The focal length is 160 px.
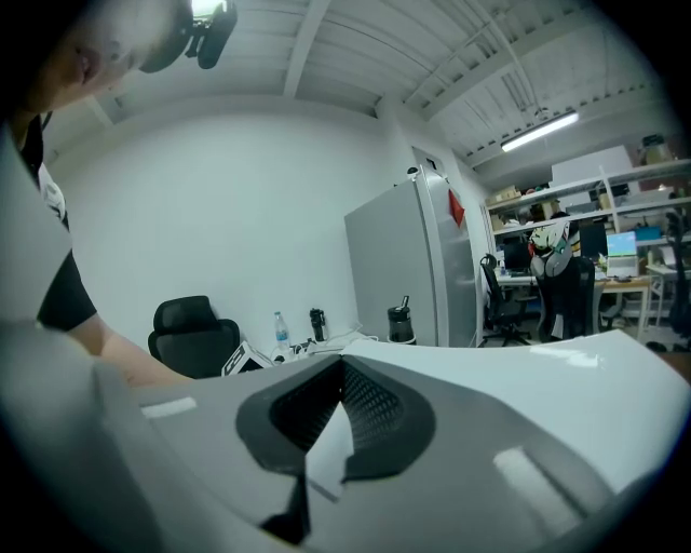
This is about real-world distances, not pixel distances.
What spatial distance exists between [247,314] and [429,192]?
3.461 feet

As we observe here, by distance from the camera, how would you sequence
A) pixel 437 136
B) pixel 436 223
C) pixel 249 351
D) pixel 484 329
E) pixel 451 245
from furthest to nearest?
1. pixel 484 329
2. pixel 437 136
3. pixel 451 245
4. pixel 436 223
5. pixel 249 351

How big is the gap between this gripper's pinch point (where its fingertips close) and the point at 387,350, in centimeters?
17.1

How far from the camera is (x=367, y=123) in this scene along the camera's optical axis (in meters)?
1.256

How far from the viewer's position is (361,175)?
1174 mm

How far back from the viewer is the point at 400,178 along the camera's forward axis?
1283 millimetres

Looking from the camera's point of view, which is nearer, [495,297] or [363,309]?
[363,309]

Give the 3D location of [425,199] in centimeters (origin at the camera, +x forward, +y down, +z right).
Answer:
(55.0, -28.9, 31.1)

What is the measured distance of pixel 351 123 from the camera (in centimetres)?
117.8

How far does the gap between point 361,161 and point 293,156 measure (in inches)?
21.83

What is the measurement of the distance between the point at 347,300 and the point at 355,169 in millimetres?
1019

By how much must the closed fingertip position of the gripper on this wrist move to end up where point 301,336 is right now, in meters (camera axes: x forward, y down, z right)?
(0.835, 0.323, -0.252)

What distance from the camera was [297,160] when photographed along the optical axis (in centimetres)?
97.4

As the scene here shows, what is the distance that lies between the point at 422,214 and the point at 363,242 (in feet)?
1.205

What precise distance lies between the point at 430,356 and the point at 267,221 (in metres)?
1.000

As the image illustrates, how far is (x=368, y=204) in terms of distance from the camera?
2.631 ft

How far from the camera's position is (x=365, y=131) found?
123.5 centimetres

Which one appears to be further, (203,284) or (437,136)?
(437,136)

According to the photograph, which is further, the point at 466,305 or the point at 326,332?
the point at 326,332

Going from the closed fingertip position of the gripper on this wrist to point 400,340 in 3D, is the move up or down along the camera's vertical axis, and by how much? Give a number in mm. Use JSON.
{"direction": "down", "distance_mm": 149}

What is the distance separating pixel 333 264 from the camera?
1.046 m

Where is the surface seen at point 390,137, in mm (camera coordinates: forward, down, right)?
(1254, -1311, 440)

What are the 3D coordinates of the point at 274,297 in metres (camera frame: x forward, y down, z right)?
(0.893, 0.131, -0.401)

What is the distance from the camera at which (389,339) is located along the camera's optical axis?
500 millimetres

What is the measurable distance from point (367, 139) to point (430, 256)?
4.399 ft

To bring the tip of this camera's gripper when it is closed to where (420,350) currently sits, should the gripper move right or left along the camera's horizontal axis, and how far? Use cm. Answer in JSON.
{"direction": "right", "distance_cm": 12.2}

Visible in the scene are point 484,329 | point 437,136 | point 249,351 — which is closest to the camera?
point 249,351
